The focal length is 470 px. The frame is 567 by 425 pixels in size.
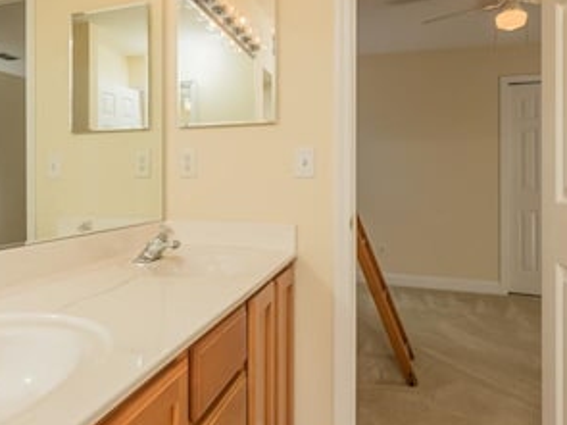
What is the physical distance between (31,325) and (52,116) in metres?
0.72

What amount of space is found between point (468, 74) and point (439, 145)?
71 cm

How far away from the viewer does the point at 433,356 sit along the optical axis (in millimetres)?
3154

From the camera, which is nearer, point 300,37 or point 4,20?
point 4,20

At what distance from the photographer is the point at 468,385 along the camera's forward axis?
2749mm

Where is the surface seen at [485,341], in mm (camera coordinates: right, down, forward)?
(1257, 820, 3504)

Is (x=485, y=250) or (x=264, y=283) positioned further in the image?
(x=485, y=250)

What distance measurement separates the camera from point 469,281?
4.91 meters

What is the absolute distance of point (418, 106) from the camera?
492cm

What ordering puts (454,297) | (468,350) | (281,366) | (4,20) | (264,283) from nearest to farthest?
(4,20) → (264,283) → (281,366) → (468,350) → (454,297)

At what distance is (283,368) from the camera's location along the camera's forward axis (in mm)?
1695

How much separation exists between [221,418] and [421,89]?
4.42m

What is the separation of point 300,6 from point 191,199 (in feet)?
2.83

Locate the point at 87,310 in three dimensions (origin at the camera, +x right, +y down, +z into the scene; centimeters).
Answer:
(-43, 21, 96)

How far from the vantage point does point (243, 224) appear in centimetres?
186

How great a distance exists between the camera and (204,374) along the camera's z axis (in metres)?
0.97

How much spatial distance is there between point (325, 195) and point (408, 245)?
3429 millimetres

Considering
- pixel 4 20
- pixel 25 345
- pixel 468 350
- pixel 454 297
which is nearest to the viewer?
pixel 25 345

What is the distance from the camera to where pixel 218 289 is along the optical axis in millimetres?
1198

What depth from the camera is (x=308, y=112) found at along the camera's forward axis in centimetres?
179

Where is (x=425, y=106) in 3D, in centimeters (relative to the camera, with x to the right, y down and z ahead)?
(132, -107, 490)

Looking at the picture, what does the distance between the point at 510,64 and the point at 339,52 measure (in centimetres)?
360

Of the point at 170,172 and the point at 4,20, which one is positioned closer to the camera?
the point at 4,20
